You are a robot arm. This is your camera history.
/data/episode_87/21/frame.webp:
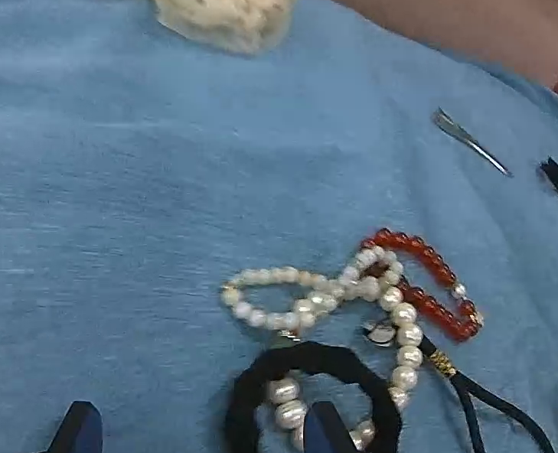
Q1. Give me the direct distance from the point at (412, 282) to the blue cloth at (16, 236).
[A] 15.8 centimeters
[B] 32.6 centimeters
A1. [A] 15.8 centimeters

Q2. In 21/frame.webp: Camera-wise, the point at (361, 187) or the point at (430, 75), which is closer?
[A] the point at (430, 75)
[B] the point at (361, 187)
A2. [B] the point at (361, 187)

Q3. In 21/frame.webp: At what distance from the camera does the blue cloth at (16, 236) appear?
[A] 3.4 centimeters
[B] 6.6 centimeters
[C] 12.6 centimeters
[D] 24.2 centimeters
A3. [C] 12.6 centimeters

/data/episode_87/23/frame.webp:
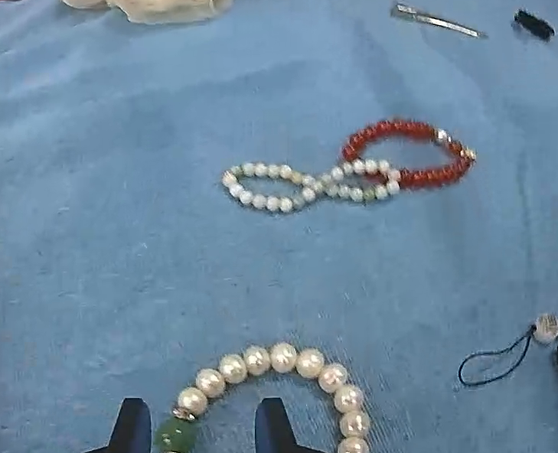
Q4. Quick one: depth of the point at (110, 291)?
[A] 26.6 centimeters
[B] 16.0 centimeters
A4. [B] 16.0 centimeters

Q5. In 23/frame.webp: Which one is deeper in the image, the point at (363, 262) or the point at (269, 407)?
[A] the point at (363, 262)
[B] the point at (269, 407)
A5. [A] the point at (363, 262)

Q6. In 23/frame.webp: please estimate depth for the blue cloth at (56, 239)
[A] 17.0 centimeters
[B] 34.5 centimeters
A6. [A] 17.0 centimeters

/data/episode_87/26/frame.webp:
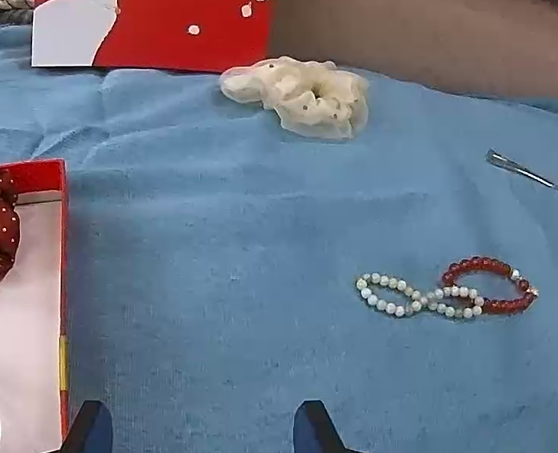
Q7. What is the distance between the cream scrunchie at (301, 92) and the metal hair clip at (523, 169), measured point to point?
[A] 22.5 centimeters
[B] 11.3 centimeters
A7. [A] 22.5 centimeters

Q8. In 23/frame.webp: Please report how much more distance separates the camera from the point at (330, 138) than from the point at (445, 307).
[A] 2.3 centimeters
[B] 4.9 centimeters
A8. [B] 4.9 centimeters

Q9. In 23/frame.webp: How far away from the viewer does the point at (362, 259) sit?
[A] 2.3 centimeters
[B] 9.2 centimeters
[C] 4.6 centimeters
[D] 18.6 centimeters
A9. [D] 18.6 centimeters

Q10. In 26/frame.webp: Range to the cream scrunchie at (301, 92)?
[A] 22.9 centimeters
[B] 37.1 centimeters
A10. [B] 37.1 centimeters

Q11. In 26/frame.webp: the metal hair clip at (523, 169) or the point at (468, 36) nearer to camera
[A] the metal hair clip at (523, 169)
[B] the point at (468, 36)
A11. [A] the metal hair clip at (523, 169)

